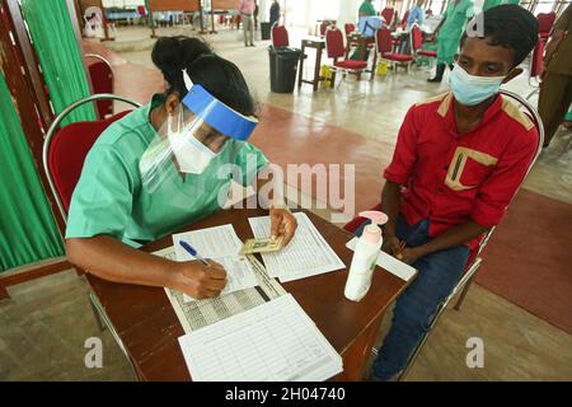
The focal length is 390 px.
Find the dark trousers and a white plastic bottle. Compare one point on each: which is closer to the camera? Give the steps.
Dark trousers: pixel (418, 298), depth ≈ 104.8 cm
White plastic bottle: pixel (365, 257), depth ≈ 69.6 cm
Depths: 69.6 < 104.8
Closer: white plastic bottle
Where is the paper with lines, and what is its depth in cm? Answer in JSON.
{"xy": [262, 347], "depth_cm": 63.9}
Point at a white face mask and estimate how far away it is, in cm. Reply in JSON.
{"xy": [190, 150], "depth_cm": 77.0}
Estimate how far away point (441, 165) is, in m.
1.18
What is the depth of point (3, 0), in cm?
113.8
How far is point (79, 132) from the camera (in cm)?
96.0
